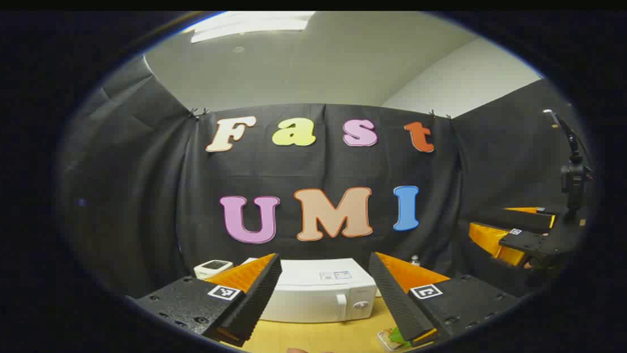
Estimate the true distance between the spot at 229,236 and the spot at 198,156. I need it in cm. 50.9 centimeters
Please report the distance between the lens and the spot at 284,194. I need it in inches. 31.5 inches
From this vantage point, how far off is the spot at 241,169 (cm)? 82.2 centimeters
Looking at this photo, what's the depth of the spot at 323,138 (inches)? 33.0 inches
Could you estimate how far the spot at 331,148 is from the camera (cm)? 84.4 centimeters
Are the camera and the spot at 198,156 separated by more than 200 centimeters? no
